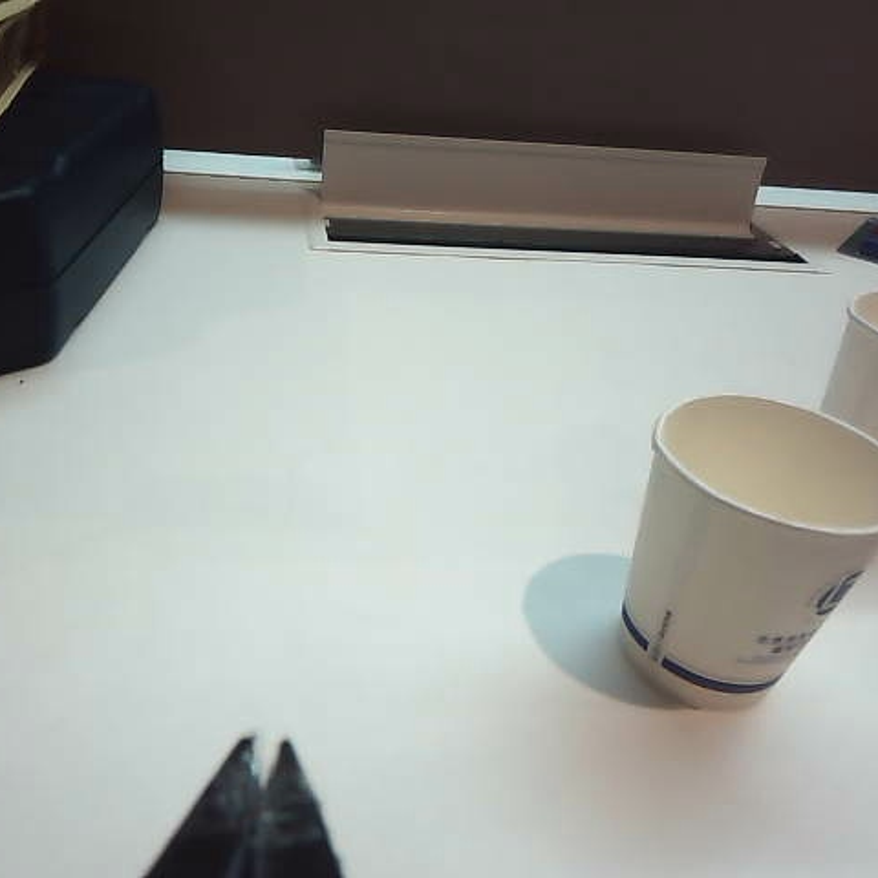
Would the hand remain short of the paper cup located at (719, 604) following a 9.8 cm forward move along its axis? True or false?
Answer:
True.
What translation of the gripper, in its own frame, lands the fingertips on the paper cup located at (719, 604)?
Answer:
Go 12.0 cm right, 8.4 cm down and 13.1 cm forward.
